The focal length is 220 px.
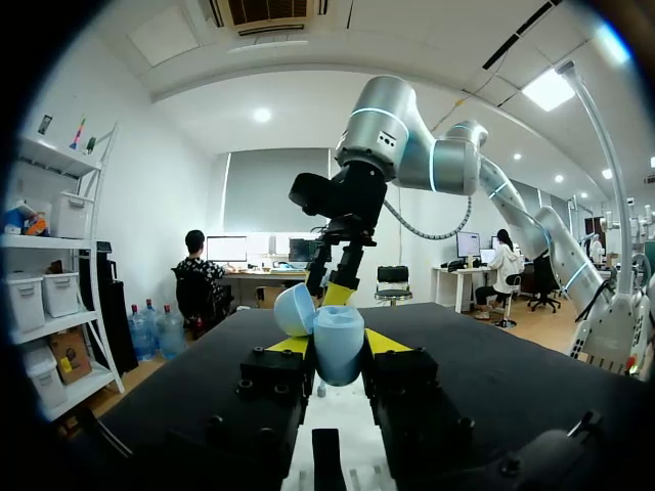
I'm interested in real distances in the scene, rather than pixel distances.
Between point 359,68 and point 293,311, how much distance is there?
6.664 ft

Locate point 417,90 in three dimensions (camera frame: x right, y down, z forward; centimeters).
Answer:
(73.7, -148.3, 150.5)

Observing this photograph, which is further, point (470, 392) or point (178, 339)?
point (178, 339)

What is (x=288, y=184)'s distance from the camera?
2857 mm

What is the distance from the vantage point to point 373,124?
25.4 cm

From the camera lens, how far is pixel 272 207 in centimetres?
282.1

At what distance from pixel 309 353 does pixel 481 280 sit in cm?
342.0

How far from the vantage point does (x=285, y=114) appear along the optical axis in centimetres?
199.9

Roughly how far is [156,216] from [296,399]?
8.045 feet

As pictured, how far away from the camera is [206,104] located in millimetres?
1539

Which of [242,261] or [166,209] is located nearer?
[166,209]

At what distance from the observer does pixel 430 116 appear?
74.89 inches

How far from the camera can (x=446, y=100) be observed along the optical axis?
1.566 m

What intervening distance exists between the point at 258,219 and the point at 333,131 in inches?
60.35

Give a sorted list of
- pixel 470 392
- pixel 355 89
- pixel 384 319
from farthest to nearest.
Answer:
pixel 355 89 > pixel 384 319 > pixel 470 392

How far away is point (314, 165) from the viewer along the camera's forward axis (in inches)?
114.38

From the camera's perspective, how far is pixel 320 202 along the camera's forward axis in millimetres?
247

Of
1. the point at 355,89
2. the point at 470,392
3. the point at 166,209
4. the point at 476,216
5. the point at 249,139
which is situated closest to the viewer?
the point at 470,392

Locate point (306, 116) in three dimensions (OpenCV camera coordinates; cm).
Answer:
(-35.2, -149.9, 207.1)

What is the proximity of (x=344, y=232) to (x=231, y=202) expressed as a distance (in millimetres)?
3028

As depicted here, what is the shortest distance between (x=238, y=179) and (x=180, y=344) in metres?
2.344

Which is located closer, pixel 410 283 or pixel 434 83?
pixel 434 83

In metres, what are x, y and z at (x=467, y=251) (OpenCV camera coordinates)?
(1.660, 0.019, 2.420)
